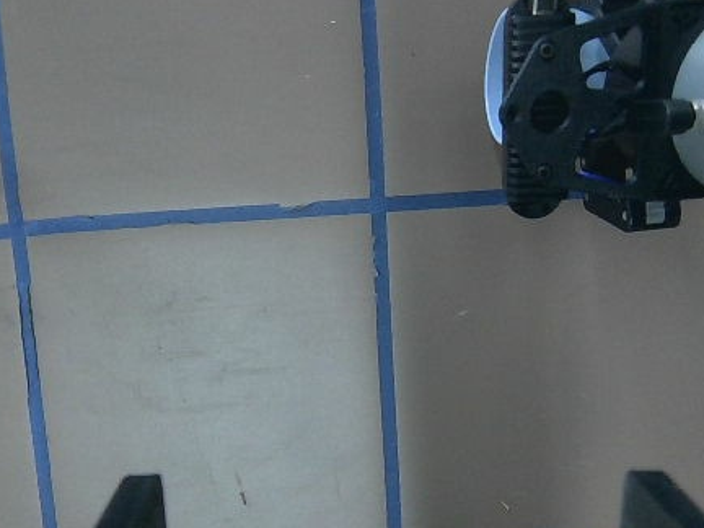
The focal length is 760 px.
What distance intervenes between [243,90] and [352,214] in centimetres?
10.4

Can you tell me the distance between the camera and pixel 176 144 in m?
0.49

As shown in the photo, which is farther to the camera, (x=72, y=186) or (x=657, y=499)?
(x=72, y=186)

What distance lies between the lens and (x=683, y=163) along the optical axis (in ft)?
0.92

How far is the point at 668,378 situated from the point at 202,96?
350 millimetres

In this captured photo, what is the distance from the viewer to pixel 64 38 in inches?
19.16

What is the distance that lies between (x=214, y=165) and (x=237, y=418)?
167 mm

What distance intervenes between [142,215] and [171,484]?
0.18 meters

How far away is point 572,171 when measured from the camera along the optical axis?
30.3cm

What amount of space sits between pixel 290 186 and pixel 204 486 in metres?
0.21

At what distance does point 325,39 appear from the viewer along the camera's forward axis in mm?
482

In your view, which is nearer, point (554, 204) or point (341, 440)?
point (554, 204)

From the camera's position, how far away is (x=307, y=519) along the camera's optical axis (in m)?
0.51

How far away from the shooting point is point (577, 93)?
0.973ft

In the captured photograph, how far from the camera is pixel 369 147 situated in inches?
19.18

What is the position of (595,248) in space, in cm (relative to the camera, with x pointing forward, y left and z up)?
(48.9, -15.5, 1.0)

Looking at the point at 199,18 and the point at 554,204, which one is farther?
the point at 199,18

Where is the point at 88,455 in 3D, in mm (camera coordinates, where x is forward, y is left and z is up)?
(510, 179, -130)

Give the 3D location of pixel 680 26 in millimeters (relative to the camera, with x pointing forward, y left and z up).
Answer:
(291, -122, 88)

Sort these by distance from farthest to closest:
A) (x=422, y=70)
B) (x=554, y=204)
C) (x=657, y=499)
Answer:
(x=422, y=70) > (x=554, y=204) > (x=657, y=499)

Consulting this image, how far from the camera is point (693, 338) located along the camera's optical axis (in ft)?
1.61

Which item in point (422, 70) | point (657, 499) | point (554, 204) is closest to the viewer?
point (657, 499)

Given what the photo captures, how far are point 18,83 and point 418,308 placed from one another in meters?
0.29
